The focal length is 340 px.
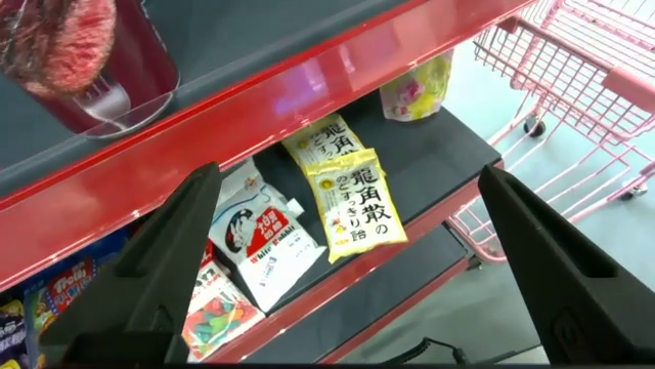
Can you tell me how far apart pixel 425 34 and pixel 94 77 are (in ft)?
0.638

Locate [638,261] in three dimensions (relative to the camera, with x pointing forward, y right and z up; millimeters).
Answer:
(1009, 929, -205)

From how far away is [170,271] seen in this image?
0.085 m

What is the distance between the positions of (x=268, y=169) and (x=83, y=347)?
23.85 inches

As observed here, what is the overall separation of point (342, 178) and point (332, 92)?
401mm

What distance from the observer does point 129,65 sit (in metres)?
0.154

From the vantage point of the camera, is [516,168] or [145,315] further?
[516,168]

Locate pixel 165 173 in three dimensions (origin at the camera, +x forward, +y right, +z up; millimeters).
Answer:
(189, -90, 11)

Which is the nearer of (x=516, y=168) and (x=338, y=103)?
(x=338, y=103)

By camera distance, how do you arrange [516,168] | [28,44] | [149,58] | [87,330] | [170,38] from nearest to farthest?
1. [87,330]
2. [28,44]
3. [149,58]
4. [170,38]
5. [516,168]

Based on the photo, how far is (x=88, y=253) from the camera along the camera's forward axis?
566mm

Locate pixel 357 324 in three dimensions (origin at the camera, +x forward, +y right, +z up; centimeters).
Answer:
(88.3, 8.2, -34.3)

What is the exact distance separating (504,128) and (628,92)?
78.2 centimetres

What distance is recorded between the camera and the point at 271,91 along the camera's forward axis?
0.646 feet

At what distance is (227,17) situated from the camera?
210mm

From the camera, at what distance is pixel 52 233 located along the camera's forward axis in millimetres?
175

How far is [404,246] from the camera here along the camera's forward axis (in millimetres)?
604

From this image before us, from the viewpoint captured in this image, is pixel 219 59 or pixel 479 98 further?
pixel 479 98

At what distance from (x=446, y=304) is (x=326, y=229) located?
2.051 feet

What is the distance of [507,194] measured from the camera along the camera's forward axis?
0.356 ft

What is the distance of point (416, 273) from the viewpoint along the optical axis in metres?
0.933

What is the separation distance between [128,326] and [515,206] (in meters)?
0.106

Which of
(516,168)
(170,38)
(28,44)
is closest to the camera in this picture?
(28,44)
